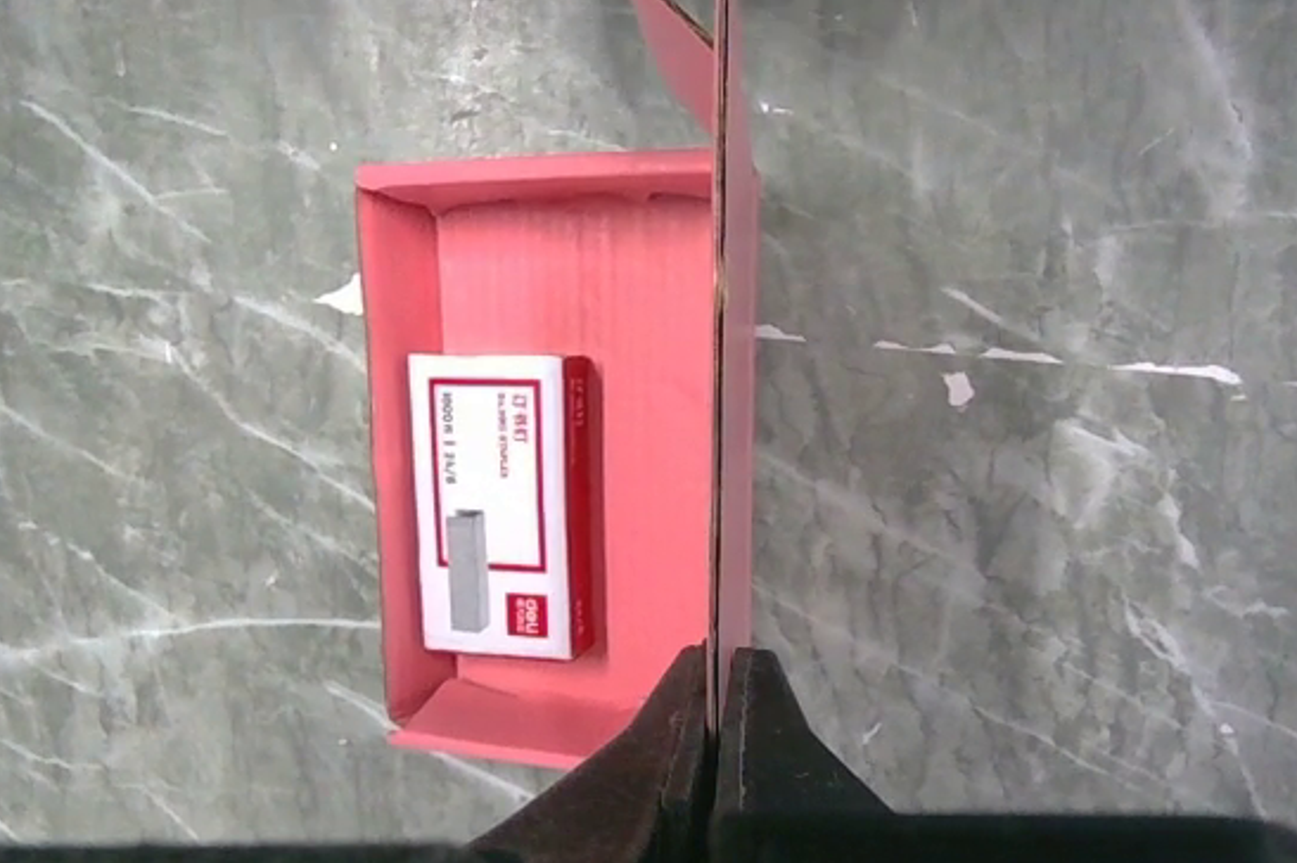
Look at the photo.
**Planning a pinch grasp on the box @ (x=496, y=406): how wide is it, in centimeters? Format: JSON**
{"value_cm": 4}

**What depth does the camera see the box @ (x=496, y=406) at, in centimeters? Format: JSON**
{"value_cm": 23}

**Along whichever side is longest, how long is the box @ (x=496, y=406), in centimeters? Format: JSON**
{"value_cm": 7}

